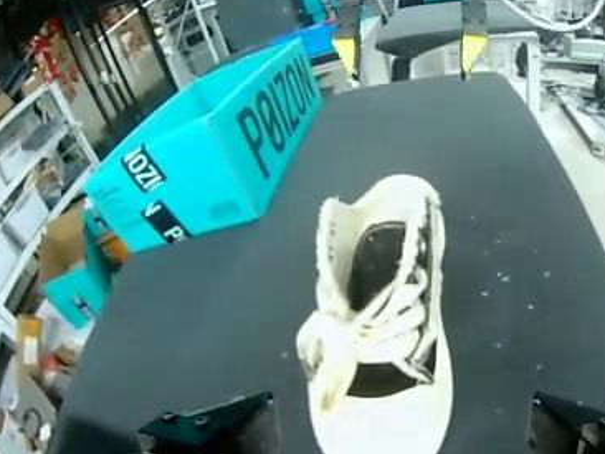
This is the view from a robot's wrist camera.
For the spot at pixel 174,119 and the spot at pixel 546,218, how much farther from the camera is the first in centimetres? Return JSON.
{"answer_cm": 41.9}

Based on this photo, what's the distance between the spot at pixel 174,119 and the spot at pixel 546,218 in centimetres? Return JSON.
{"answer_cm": 70.3}

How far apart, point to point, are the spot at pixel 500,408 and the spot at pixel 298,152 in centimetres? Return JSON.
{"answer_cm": 48.3}

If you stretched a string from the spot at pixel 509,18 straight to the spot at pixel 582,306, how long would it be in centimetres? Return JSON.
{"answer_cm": 141.1}

